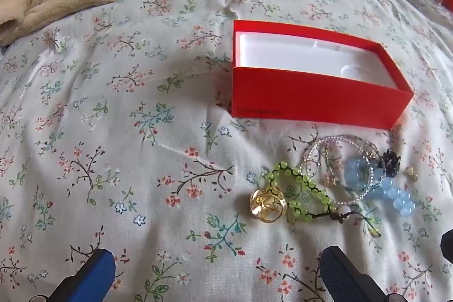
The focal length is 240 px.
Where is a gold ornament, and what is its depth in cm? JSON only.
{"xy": [268, 204], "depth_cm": 17.9}
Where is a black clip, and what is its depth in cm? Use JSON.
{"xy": [390, 159], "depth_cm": 18.6}
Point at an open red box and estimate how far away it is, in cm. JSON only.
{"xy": [316, 99], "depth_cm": 19.2}
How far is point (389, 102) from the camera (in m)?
0.18
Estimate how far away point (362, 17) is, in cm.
30.8
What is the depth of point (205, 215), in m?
0.18
